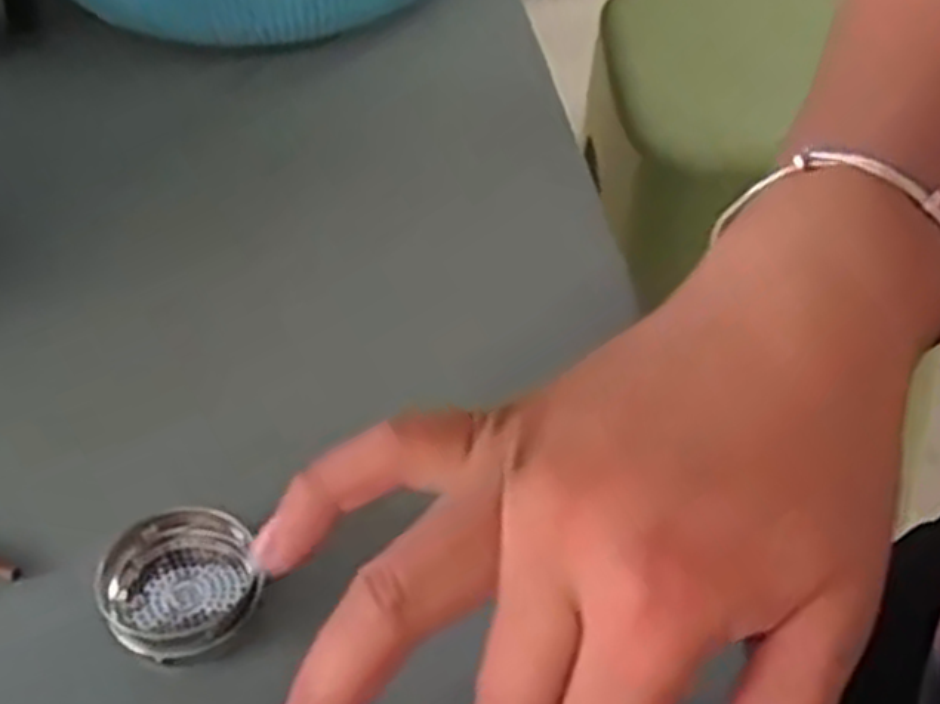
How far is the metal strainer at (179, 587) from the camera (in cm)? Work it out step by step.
Edges: (95, 585), (263, 585)
Physical span ≈ 5.0 cm
Apparent span = 263 − 95 = 168 px
Focal length ≈ 1150 px
Depth = focal length × physical span / apparent span = 1150 × 5.0 / 168 = 34.2 cm
